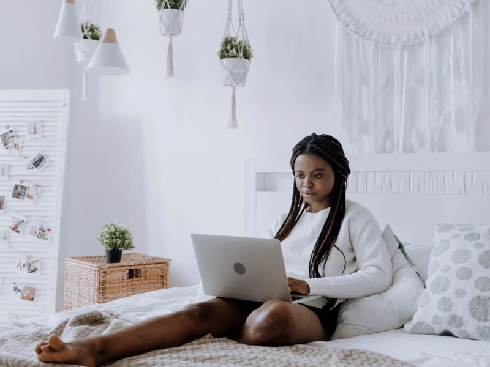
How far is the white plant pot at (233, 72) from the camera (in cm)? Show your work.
Opposite edges: (220, 62), (250, 62)
Physical size ≈ 13.7 cm
Size in the image = 250 - 220 = 30 px
Focal length ≈ 580 px
Distance = focal length × physical size / size in the image = 580 × 13.7 / 30 = 264.9 cm
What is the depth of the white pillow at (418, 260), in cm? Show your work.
Opposite edges: (423, 245), (423, 282)
Physical size ≈ 12.9 cm
Size in the image = 282 - 245 = 37 px
Distance = focal length × physical size / size in the image = 580 × 12.9 / 37 = 202.2 cm
